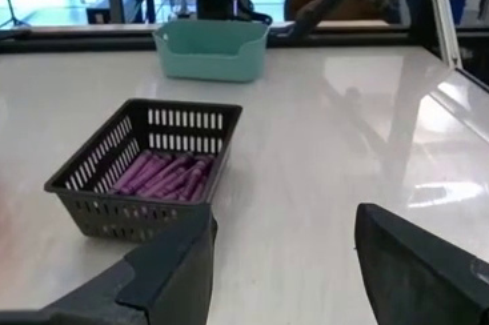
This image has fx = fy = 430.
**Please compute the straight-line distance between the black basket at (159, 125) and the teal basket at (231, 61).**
20.4 cm

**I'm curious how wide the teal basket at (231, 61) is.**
15.2 cm

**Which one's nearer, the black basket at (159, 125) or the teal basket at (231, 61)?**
the black basket

